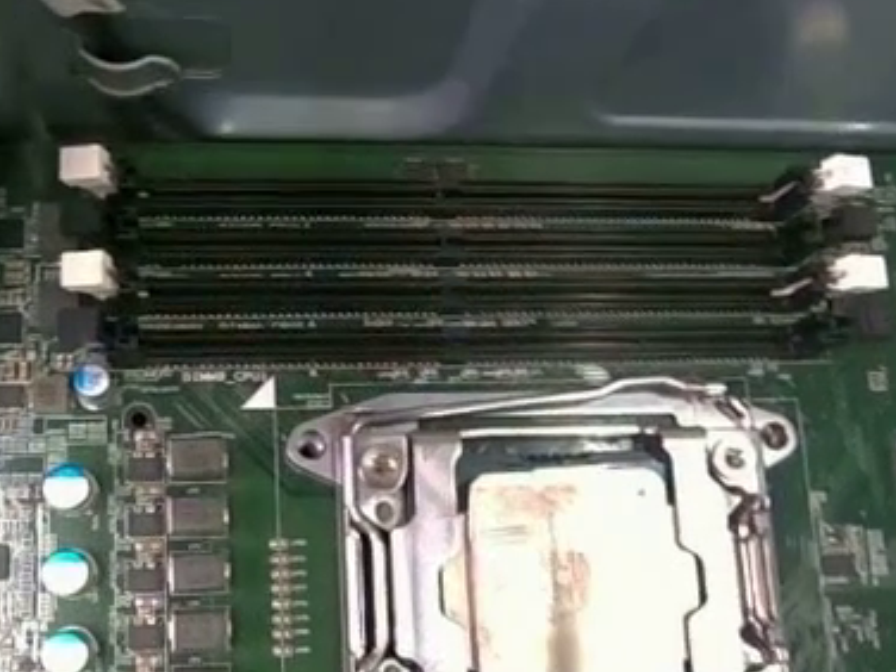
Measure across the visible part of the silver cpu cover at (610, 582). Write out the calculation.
Actual span ≈ 8.2 cm
Opposite edges: (346, 613), (772, 563)
Apparent span = √((772 - 346)² + (613 - 563)²) = 429 px
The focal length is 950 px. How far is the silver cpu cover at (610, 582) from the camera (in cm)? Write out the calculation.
Distance = focal length × actual span / apparent span = 950 × 8.2 / 429 = 18.2 cm
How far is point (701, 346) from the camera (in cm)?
19.1
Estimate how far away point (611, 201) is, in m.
0.19
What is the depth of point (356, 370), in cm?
18.4
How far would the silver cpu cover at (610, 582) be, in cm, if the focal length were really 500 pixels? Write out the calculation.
Distance = focal length × actual span / apparent span = 500 × 8.2 / 429 = 9.6 cm
